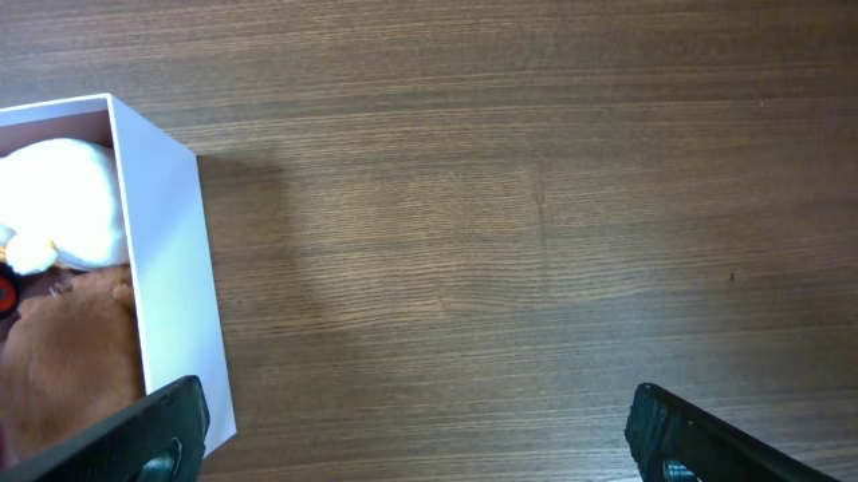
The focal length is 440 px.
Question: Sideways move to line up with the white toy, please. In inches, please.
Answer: left by 7.3

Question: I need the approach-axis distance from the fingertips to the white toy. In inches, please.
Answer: 5.3

